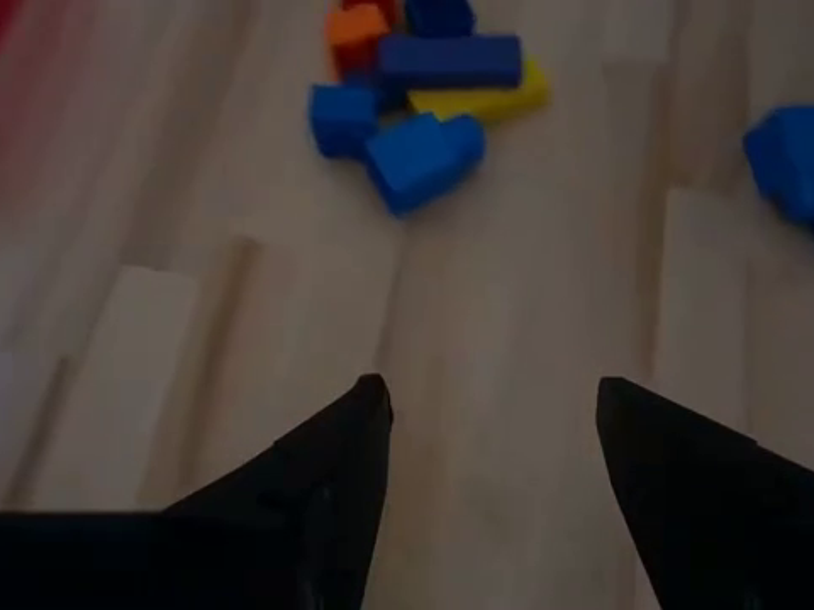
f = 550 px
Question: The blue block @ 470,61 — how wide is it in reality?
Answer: approx. 1.1 in

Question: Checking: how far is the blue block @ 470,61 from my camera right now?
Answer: approx. 11.4 in

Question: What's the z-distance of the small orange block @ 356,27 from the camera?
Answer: approx. 11.2 in

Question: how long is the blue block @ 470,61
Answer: approx. 3.0 in

